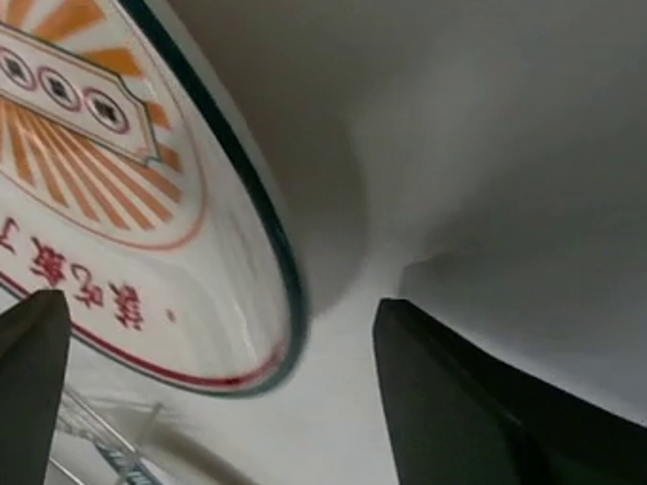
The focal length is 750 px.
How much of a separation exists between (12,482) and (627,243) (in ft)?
0.32

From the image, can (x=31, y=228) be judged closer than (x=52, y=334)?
No

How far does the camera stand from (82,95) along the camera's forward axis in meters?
0.15

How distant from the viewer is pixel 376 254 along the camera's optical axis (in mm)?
149

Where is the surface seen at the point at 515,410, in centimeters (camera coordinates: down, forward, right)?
(1.9, 9.1, 2.2)

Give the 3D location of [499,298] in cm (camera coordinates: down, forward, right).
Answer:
(1.0, 13.9, 3.1)

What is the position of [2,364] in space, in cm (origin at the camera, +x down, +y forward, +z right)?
(1.8, 10.3, -4.6)

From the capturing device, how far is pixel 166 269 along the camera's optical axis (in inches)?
7.94

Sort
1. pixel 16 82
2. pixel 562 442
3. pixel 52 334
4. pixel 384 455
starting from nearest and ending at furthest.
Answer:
1. pixel 562 442
2. pixel 52 334
3. pixel 16 82
4. pixel 384 455

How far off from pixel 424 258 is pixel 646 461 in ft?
0.23

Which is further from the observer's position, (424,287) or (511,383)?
(424,287)

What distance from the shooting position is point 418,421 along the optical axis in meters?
0.12

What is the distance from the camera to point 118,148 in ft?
0.54

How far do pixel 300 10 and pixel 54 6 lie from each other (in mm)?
52

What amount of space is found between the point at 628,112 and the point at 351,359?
0.11 meters

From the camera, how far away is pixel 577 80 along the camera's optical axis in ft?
0.31

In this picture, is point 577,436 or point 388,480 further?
point 388,480

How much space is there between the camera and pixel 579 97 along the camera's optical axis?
0.10m

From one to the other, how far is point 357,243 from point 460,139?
4.2 centimetres

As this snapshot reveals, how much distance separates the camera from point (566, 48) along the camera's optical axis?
92mm

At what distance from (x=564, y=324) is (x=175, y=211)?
0.09 m

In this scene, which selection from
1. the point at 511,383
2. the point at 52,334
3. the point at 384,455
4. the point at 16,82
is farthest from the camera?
the point at 384,455

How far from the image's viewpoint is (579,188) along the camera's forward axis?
108 millimetres
